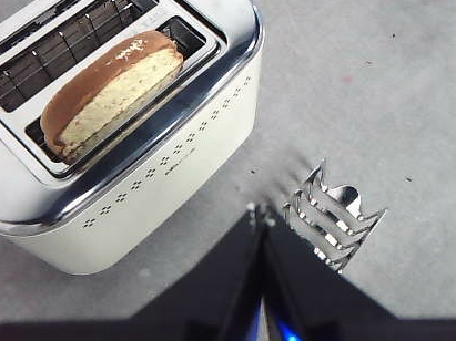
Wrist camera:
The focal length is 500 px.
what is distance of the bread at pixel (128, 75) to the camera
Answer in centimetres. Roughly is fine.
32 cm
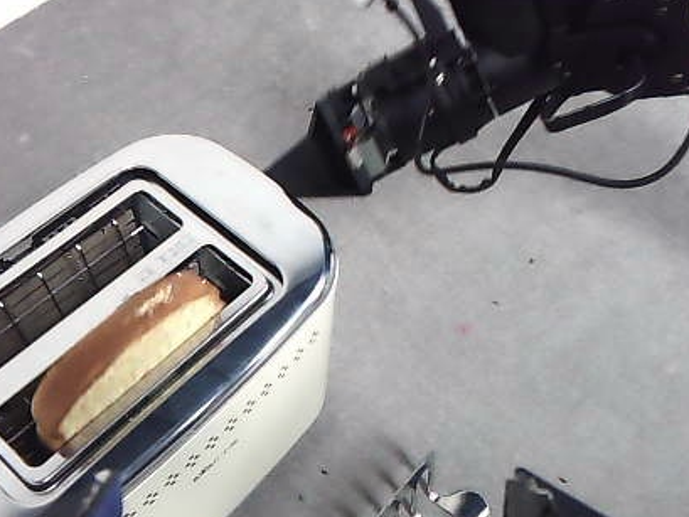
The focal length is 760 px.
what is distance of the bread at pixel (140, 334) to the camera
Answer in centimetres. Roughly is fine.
33 cm
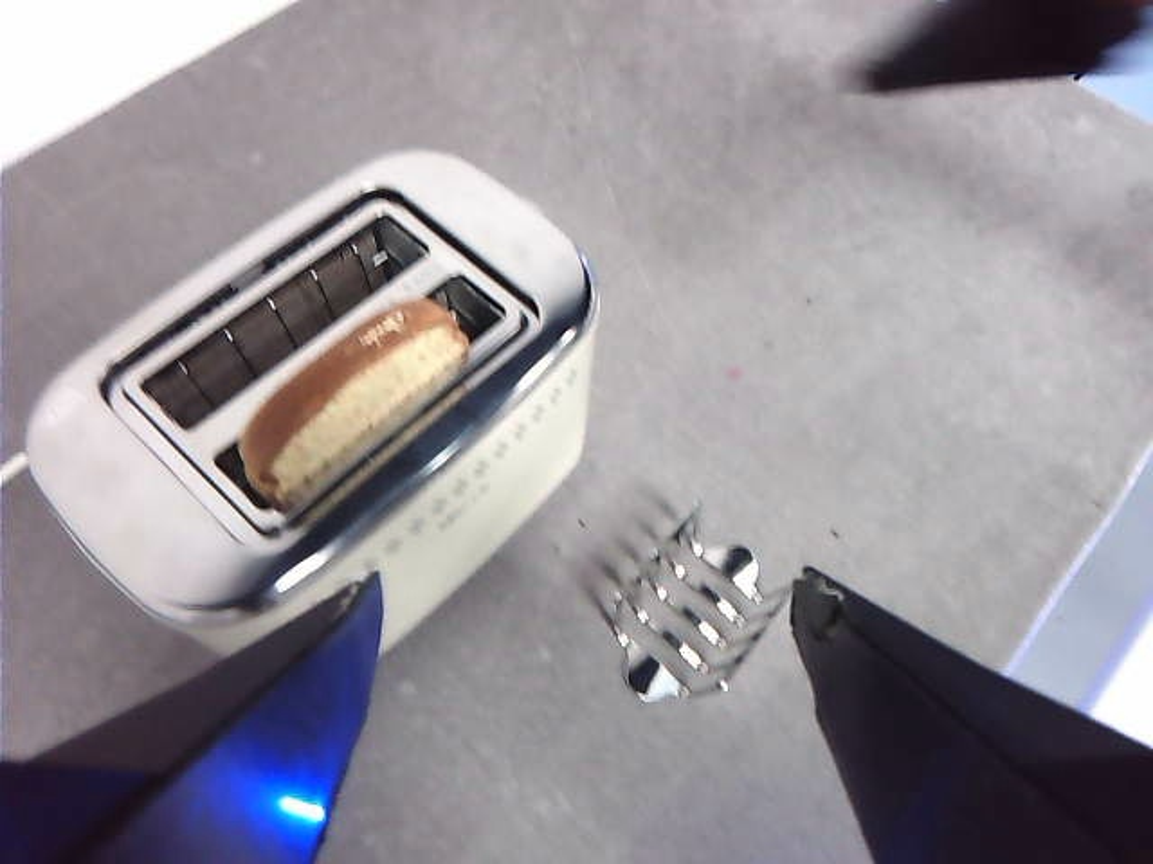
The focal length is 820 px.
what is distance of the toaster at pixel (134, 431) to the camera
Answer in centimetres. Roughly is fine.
35 cm
